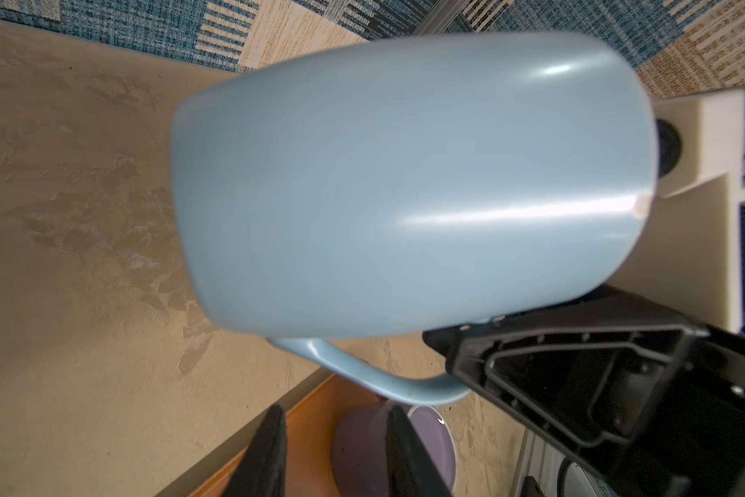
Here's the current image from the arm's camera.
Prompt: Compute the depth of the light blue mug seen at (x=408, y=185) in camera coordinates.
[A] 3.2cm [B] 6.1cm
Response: B

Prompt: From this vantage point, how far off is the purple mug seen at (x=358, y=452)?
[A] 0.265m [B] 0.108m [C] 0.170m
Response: A

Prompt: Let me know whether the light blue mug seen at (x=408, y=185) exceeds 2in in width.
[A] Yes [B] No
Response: A

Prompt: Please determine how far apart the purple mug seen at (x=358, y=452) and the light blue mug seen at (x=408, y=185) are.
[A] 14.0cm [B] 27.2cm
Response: B

